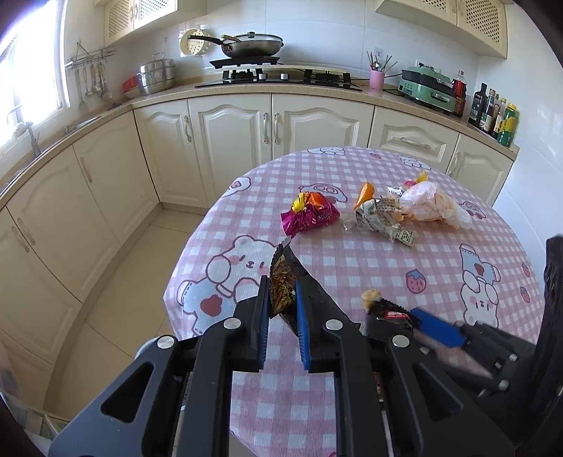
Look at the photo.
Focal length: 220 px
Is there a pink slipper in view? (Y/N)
N

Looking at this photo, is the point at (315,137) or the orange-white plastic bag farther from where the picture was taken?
point at (315,137)

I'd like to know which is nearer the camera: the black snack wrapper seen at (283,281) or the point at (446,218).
black snack wrapper seen at (283,281)

